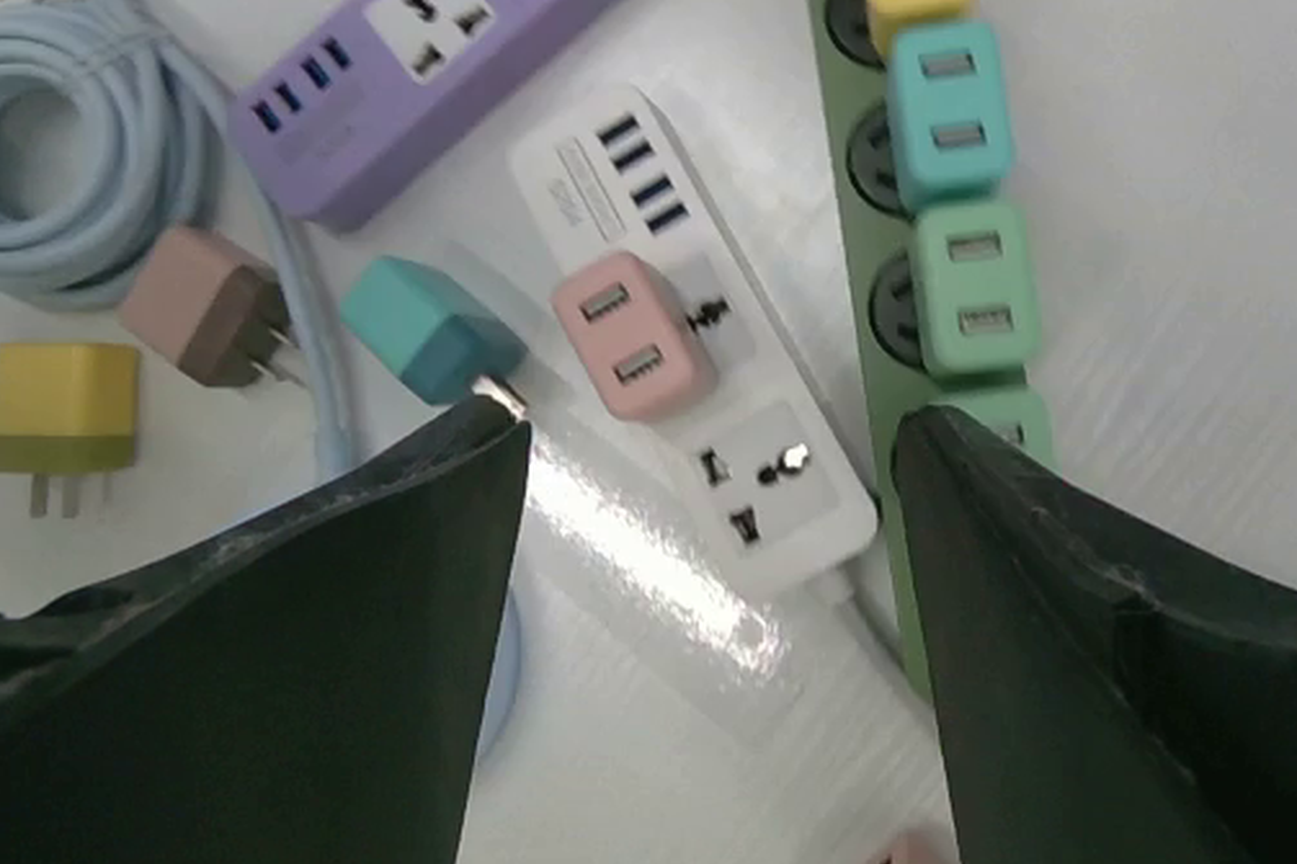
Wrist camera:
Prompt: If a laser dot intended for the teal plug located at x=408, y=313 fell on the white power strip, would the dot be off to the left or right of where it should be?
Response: right

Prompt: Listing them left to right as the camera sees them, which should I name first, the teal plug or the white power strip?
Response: the teal plug

